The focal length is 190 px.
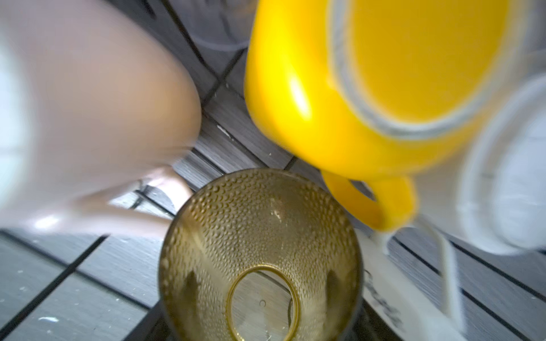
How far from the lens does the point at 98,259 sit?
17.9 centimetres

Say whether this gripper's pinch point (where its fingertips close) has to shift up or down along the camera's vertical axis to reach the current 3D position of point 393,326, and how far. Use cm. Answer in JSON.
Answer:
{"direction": "down", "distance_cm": 2.1}

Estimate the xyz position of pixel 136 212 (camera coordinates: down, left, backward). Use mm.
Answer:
(15, 49, -76)

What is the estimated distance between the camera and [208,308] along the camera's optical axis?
0.09 meters

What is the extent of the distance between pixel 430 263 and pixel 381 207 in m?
0.23

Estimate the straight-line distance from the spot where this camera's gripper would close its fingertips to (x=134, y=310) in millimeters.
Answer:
184

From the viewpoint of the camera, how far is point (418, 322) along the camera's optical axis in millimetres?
94

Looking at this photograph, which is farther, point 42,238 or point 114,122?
point 42,238

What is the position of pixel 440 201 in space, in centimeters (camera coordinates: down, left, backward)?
(1.3, -8.9, -9.4)

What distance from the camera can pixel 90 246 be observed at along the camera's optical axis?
6.89 inches

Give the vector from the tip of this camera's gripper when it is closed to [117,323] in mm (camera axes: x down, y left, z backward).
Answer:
(97, 147, -103)

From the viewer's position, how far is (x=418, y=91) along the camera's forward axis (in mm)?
48

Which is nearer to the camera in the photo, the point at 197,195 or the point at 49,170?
the point at 49,170

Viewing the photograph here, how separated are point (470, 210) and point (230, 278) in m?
0.12

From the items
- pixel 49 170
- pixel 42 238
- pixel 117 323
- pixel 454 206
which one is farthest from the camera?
pixel 117 323

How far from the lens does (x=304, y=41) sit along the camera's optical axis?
0.04 meters

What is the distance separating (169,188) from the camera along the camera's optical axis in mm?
120

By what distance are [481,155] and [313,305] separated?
94mm

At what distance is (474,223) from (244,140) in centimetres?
14.5

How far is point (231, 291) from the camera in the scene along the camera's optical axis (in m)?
0.08

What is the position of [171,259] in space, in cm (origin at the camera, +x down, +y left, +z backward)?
(2.9, 3.2, -6.8)

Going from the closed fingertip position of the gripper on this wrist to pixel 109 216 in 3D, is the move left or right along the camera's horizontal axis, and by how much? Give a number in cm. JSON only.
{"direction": "left", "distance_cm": 4.9}

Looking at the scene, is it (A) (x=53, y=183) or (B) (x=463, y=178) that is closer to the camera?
(A) (x=53, y=183)

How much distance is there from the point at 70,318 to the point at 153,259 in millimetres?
104

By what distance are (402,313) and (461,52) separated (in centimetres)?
11.1

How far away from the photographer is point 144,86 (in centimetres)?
6.2

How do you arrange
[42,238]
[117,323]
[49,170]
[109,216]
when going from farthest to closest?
[117,323] > [42,238] > [109,216] > [49,170]
